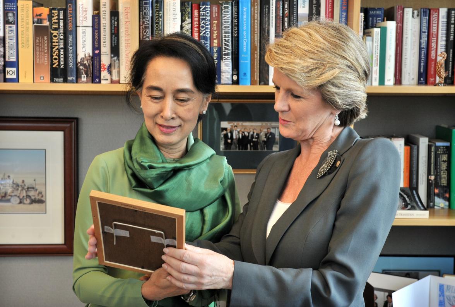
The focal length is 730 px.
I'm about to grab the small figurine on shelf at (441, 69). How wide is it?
That'd be about 0.03 metres.
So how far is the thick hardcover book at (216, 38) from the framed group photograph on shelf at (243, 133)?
0.34 metres
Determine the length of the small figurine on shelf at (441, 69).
It's 0.10 metres long.
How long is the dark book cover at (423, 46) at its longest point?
I'd say 0.21 metres.
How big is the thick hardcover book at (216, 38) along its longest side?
Looks like 0.22 metres.
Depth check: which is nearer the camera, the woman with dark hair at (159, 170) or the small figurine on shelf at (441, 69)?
Should be the woman with dark hair.
